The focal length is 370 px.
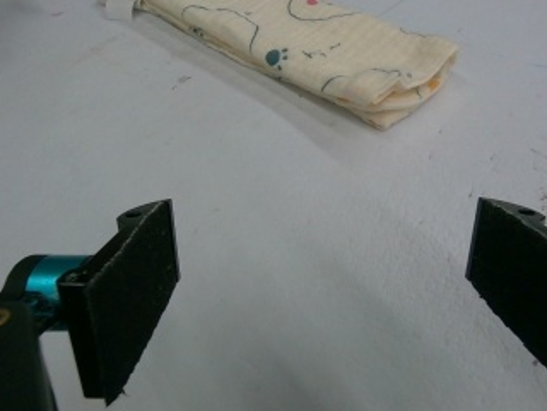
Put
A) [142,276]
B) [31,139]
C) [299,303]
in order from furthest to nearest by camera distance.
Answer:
[31,139], [299,303], [142,276]

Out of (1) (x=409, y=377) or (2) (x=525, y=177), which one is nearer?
(1) (x=409, y=377)

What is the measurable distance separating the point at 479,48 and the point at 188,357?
0.237 metres

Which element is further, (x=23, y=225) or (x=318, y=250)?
(x=23, y=225)

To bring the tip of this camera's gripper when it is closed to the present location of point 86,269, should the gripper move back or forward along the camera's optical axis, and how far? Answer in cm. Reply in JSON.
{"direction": "back", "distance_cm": 4.3}

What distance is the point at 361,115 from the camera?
196mm

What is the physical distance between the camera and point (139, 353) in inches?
3.11

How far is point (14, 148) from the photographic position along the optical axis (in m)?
0.232

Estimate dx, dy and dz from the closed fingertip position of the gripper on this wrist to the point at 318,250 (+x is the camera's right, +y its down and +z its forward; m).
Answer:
(0.007, 0.013, 0.045)

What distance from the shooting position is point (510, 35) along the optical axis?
0.229m

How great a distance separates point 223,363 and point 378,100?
134 mm

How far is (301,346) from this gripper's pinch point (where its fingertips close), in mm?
50

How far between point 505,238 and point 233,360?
0.098 m

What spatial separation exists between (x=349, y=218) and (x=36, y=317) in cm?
12.6

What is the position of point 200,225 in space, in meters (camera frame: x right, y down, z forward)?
(-0.034, 0.009, 0.175)

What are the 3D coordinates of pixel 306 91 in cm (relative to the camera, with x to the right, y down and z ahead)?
(2.0, -6.8, 22.3)

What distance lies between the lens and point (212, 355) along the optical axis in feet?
0.453

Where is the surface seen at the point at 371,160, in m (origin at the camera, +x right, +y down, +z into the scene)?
(0.049, -0.022, 0.184)

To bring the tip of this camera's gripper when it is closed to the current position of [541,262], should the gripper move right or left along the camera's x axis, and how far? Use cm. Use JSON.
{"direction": "right", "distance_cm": 4.3}

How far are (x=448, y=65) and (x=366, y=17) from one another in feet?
0.194

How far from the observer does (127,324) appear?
0.075 metres

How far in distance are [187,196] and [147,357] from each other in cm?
7.7

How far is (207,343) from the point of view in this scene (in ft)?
0.463

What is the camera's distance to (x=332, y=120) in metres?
0.205

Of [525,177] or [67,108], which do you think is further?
[67,108]

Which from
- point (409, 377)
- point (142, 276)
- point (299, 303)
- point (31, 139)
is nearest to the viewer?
point (142, 276)

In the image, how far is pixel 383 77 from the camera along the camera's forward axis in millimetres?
176
